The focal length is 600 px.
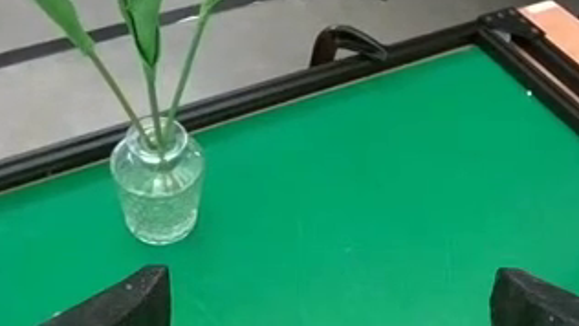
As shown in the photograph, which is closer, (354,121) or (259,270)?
(259,270)

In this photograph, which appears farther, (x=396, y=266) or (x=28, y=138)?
(x=28, y=138)

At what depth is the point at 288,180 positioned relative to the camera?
56.5cm

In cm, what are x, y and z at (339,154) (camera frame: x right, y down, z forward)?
(4.9, -0.7, 59.7)

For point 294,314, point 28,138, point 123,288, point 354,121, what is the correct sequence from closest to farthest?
point 123,288 < point 294,314 < point 354,121 < point 28,138

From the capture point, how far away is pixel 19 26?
6.456ft

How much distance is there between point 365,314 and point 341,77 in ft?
0.932

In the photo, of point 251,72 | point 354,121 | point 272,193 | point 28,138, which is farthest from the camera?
point 251,72

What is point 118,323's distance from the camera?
82 millimetres

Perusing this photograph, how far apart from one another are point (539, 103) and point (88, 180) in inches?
19.74

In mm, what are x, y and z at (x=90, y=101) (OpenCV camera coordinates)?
(-601, -184, 1773)

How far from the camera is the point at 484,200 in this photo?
58.4 centimetres

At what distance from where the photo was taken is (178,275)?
0.482 meters

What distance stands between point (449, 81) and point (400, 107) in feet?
0.270

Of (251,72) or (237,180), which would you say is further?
(251,72)

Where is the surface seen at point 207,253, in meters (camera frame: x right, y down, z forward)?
(-0.070, 0.077, 0.500)

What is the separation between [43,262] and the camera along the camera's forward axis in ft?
1.548

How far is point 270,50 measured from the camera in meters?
2.031

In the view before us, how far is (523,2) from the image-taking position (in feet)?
7.933

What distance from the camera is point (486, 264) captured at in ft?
1.750

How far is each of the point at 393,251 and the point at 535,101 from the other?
29.3cm

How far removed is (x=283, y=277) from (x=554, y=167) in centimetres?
32.2

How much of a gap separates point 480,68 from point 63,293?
0.530 m
